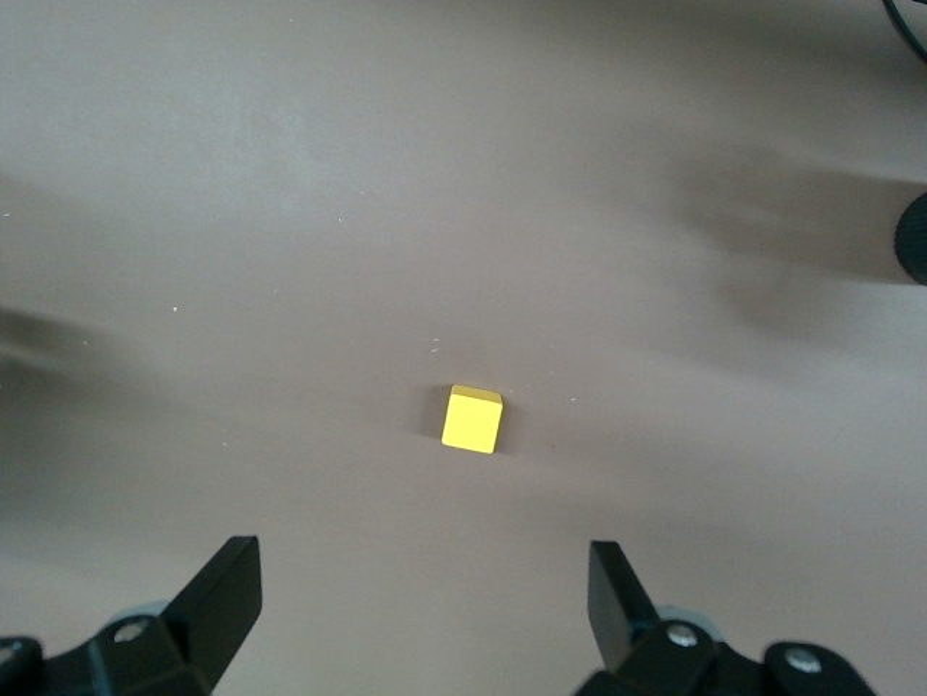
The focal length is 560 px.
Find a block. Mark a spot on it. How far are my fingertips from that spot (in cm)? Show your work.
Where the fingertips would meet: at (430, 554), depth ≈ 16.4 cm
Block: at (474, 419), depth ≈ 52.2 cm
Forward = object depth − fingertip depth = 52.2 − 16.4 = 35.8 cm
Right of the fingertips ≈ 1.7 cm
Down from the fingertips ≈ 0.5 cm
Distance = √(forward² + right² + down²) = √(35.8² + 1.7² + 0.5²) = 35.8 cm
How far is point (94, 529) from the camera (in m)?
0.60
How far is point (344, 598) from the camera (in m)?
0.60
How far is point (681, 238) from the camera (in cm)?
54.0
